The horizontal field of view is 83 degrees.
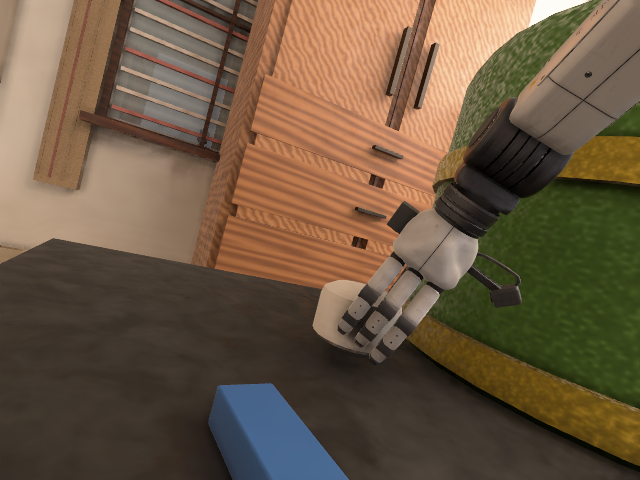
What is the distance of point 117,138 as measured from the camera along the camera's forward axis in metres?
1.89

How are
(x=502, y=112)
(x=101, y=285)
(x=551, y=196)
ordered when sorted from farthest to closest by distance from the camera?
(x=101, y=285) > (x=551, y=196) > (x=502, y=112)

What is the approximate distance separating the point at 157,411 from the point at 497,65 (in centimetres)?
64.6

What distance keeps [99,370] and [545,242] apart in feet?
1.61

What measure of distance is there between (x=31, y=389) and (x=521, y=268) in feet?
1.66

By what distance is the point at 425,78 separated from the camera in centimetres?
164.1

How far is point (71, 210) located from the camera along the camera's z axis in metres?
1.86

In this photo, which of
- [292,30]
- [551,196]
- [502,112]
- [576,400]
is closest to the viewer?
[502,112]

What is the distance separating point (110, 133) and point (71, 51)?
38.9cm

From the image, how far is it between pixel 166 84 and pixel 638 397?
7.114 ft

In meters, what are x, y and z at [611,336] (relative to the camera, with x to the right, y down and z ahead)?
(0.317, 0.105, 0.390)

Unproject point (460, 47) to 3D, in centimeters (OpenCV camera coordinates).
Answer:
(68.6, -93.9, 174.9)

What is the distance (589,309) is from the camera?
0.40 meters

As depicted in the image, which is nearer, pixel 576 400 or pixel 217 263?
pixel 576 400

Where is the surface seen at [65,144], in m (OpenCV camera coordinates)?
(-1.241, -0.466, 1.749)

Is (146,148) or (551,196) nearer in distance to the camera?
(551,196)

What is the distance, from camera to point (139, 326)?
1.275 feet

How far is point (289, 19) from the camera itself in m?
1.43

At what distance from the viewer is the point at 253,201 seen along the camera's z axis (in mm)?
1480

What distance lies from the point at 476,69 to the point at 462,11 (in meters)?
0.27

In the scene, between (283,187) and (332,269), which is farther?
(332,269)

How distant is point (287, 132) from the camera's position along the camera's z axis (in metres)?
1.49

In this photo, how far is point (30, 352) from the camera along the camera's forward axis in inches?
11.25
